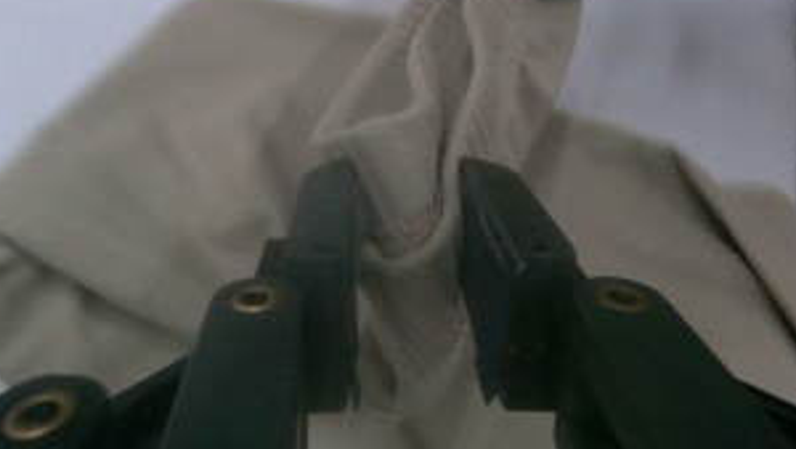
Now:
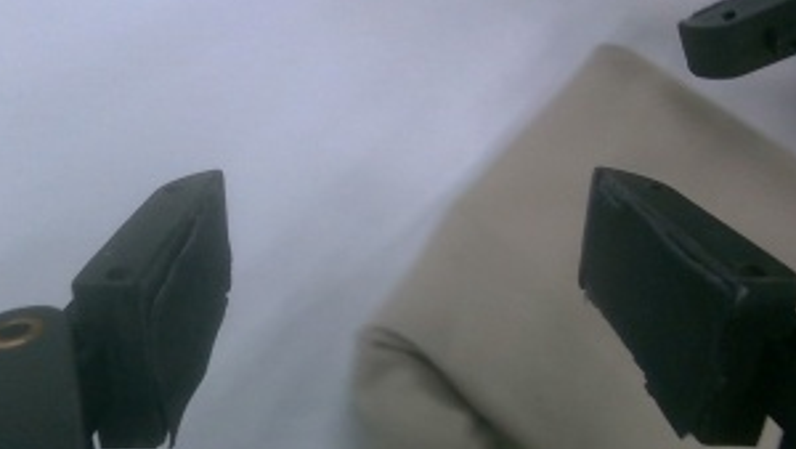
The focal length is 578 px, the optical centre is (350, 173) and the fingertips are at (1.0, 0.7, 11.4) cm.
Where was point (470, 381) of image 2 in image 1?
[87, 275]
